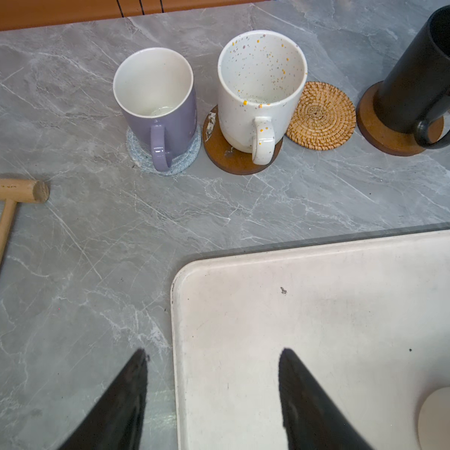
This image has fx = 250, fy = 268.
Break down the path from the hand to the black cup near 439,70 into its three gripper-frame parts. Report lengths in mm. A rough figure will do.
Looks like 229 mm right, 100 mm up and 231 mm forward.
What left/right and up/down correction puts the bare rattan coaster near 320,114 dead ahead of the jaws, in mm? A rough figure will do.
Shift it 148 mm right and 52 mm up.
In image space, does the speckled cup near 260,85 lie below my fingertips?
Nope.
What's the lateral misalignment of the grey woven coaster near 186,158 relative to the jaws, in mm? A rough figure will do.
39 mm left, roughly.
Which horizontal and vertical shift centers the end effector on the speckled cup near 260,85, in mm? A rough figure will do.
About 59 mm right and 86 mm up.
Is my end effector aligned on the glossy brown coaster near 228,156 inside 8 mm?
nope
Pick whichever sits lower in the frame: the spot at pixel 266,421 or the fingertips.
In the frame, the spot at pixel 266,421 appears lower than the fingertips.
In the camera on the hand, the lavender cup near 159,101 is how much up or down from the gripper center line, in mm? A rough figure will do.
68 mm up.
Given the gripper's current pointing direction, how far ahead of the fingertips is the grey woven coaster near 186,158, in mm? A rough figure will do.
Roughly 276 mm ahead of the tips.
